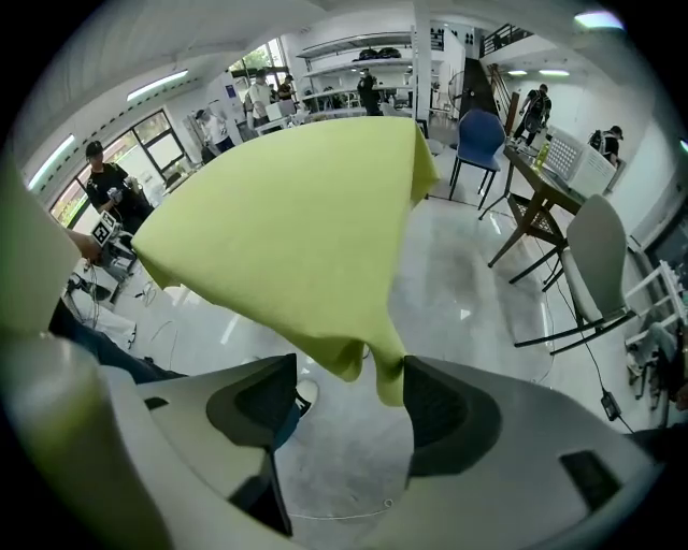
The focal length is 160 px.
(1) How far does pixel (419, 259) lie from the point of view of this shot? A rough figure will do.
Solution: around 1.4 m
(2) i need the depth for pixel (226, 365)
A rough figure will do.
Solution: around 1.2 m
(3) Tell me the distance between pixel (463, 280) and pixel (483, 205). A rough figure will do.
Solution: around 1.3 m
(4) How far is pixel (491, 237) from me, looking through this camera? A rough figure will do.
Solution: around 1.4 m
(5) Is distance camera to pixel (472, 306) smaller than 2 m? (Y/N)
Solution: Y
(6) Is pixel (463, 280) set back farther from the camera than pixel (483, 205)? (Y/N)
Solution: N
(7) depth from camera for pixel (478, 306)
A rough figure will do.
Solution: around 1.1 m
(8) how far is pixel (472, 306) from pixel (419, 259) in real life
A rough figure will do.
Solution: around 0.6 m
